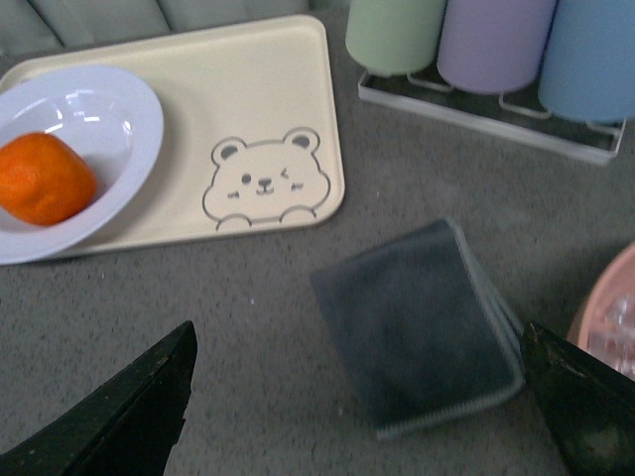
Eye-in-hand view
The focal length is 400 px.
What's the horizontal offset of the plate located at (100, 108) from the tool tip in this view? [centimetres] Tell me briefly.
About 23.3 cm left, I think.
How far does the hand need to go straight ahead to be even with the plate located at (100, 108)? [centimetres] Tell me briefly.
34.2 cm or so.
